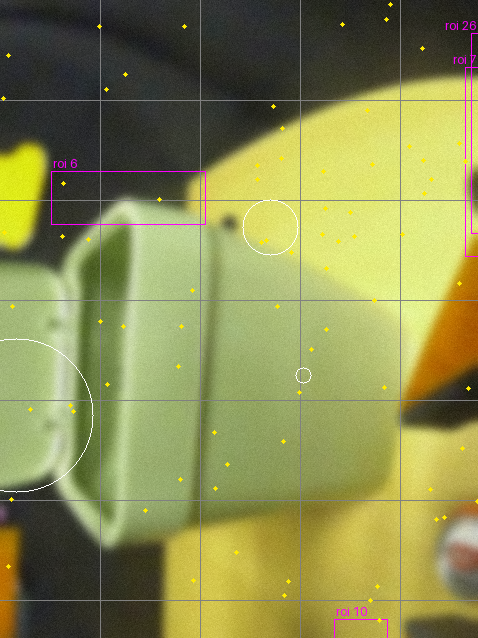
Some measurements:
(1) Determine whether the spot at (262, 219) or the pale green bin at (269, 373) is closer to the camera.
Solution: The pale green bin at (269, 373)
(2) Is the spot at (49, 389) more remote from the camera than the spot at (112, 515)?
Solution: Yep
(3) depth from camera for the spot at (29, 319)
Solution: 343mm
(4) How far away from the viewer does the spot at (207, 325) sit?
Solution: 235mm
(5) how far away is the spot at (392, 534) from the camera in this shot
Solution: 357mm
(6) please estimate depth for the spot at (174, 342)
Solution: 221mm
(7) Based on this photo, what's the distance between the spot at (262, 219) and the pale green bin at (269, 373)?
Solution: 389mm
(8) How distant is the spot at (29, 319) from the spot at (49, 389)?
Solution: 69mm
